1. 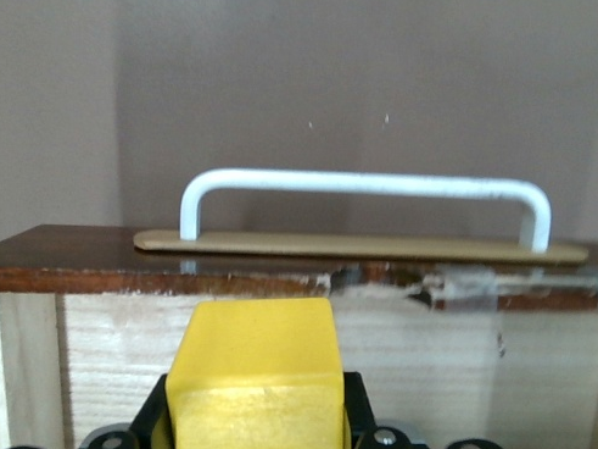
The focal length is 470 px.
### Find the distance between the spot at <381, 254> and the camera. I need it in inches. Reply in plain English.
The distance between the camera and the spot at <381, 254> comes out to 7.9 in.

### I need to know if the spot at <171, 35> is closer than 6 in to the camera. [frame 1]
No

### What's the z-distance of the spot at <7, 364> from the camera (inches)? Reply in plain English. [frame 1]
The distance between the lens and the spot at <7, 364> is 7.5 in.

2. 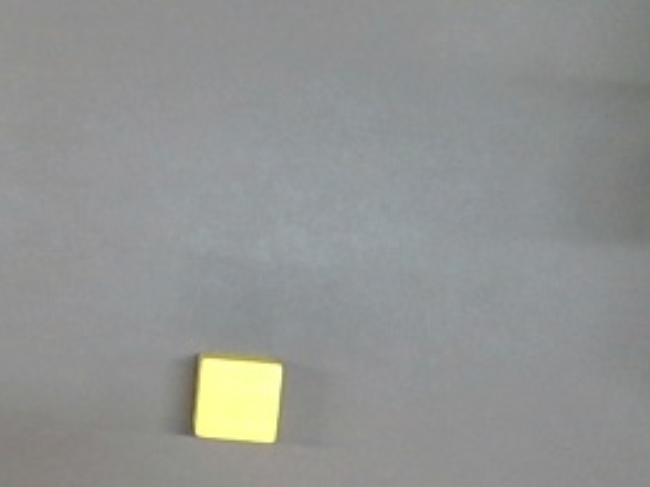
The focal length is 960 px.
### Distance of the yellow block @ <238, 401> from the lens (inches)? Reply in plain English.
Along the camera's viewing axis, the yellow block @ <238, 401> is 22.8 in out.

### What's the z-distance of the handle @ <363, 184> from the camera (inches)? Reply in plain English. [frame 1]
From where the picture was taken, the handle @ <363, 184> is about 8.0 in away.

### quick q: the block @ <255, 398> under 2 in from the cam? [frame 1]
No

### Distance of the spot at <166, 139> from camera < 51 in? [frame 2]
Yes

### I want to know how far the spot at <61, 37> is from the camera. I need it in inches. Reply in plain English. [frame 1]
From the lens, the spot at <61, 37> is about 12.1 in away.

